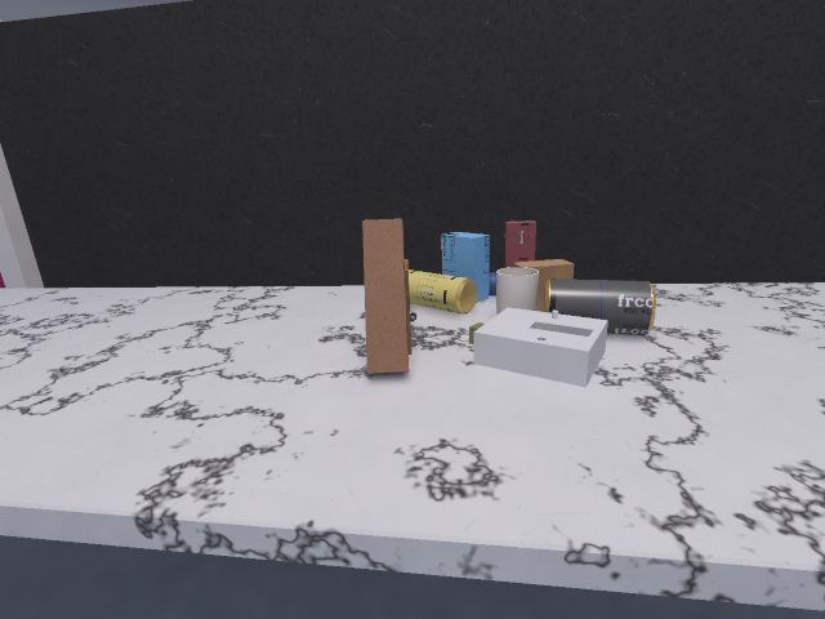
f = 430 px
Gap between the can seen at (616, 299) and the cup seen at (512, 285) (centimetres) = 0.9
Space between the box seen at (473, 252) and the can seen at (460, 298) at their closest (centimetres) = 2.1
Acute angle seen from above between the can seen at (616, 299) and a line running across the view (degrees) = 16
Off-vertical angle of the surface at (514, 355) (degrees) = 0
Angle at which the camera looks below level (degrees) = 17
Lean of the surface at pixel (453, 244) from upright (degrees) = 0
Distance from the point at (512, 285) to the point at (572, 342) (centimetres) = 14.9
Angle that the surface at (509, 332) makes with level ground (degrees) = 2
